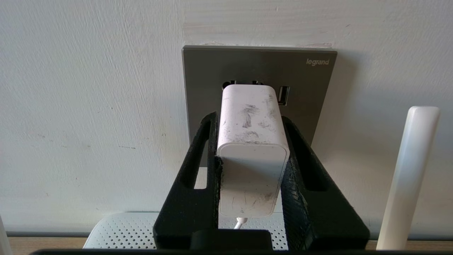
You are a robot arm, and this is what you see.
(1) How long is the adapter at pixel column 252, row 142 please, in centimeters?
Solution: 7.1
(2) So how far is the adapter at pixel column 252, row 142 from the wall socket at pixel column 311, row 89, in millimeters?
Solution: 70
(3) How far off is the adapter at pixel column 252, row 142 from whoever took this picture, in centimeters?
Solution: 9.4
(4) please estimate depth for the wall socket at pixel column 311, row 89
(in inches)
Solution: 5.6
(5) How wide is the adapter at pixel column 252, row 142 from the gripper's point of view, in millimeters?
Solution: 30
